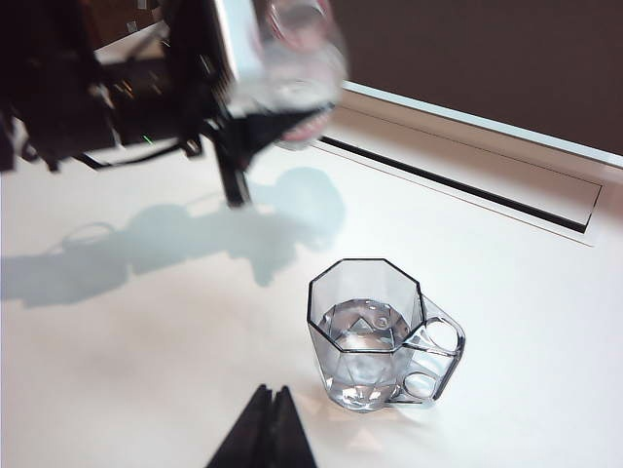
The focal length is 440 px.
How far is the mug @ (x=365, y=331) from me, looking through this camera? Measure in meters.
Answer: 0.370 m
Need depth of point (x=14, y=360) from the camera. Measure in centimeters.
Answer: 39.1 cm
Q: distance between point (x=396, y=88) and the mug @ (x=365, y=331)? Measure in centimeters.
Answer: 41.6 cm
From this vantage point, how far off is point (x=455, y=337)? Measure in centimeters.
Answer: 39.1 cm
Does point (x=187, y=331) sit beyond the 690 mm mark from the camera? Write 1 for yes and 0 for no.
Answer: 0
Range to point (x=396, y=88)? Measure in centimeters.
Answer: 65.3 cm
